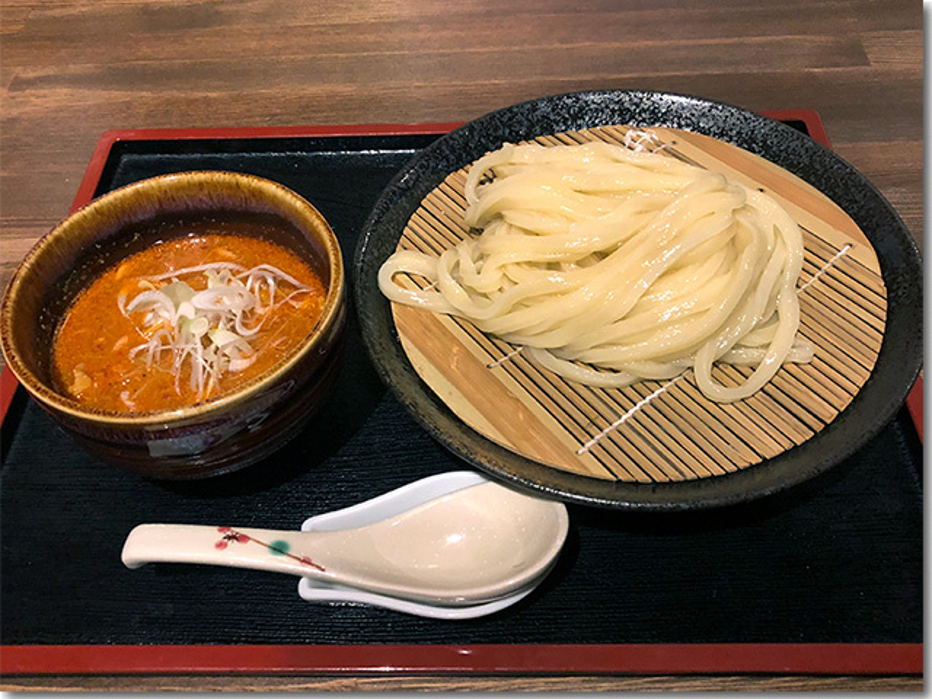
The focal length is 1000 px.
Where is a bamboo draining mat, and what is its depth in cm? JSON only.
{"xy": [660, 407], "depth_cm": 42.1}
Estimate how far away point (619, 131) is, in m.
0.53
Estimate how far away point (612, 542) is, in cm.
41.7
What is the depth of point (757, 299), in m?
0.44
